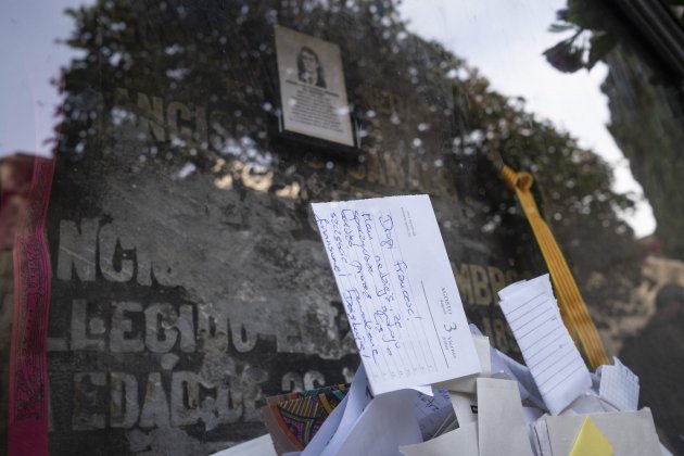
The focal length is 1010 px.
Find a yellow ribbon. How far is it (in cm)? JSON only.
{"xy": [558, 271], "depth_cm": 107.3}
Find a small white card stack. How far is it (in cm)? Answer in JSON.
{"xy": [545, 342], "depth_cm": 76.6}
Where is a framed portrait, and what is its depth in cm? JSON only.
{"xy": [313, 87], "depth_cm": 111.1}
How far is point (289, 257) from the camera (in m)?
1.027
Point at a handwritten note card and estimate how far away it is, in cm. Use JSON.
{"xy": [397, 291], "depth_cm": 71.3}
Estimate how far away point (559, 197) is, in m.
1.237
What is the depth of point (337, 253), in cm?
69.8
